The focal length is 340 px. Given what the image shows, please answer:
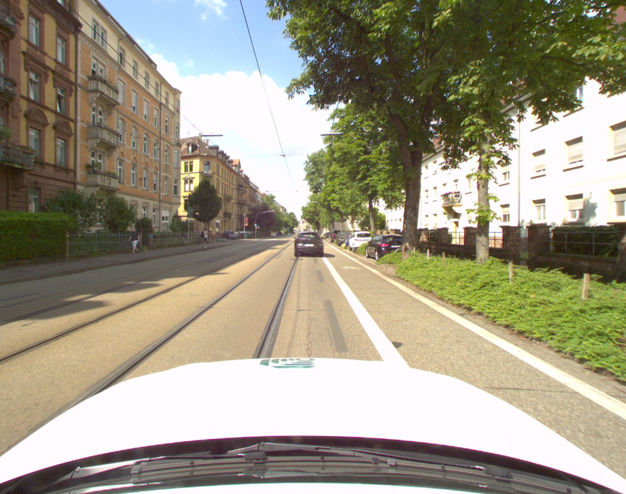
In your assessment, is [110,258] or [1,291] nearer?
[1,291]

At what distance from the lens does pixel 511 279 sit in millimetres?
6924

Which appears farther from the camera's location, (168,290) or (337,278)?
(337,278)

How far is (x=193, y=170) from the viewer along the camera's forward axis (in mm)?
60731

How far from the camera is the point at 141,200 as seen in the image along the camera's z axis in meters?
34.3

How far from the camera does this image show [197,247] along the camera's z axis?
30.1 metres

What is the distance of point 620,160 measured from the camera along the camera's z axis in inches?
661

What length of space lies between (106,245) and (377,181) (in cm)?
1681

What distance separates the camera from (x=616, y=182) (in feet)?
55.7

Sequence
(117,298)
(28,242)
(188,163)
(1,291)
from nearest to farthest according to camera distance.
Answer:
(117,298), (1,291), (28,242), (188,163)

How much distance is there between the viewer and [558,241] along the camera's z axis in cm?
1243

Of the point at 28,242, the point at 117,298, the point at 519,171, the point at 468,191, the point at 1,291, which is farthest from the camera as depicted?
the point at 468,191

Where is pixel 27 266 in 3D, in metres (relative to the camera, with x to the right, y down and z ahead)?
(-11.43, 0.78, 12.52)

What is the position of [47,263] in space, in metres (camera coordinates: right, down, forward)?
(-11.83, 0.71, 14.01)

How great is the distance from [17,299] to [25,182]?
16466 millimetres

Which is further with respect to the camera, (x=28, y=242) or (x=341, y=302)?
(x=28, y=242)

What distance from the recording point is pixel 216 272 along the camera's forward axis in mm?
12074

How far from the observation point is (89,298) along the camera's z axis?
292 inches

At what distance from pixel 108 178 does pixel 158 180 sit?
1188 centimetres

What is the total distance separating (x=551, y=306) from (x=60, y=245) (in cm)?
1800

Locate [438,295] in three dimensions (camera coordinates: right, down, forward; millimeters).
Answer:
(2937, 1136, 8480)

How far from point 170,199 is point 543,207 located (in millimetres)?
38005

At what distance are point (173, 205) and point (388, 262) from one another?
114ft
